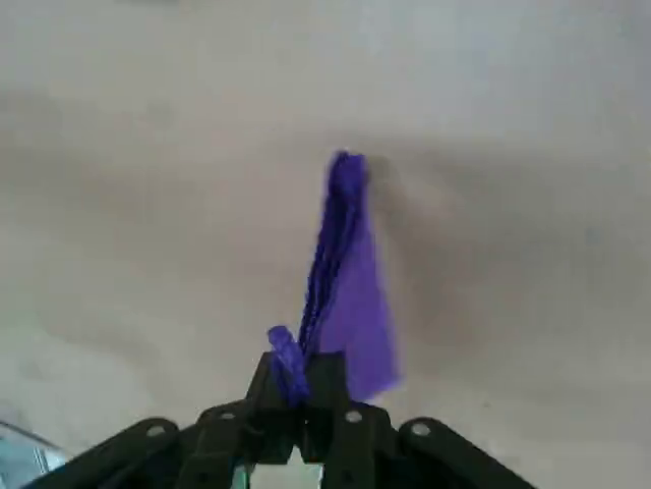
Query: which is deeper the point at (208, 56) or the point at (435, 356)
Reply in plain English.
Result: Ranking the point at (208, 56) and the point at (435, 356) by depth, the farther comes out as the point at (435, 356).
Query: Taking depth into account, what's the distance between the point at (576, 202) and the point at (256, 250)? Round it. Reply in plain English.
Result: The 3D distance between the point at (576, 202) and the point at (256, 250) comes to 36 cm.
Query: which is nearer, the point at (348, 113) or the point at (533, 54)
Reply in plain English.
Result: When the point at (348, 113) and the point at (533, 54) are compared by distance to the camera, the closer is the point at (533, 54).
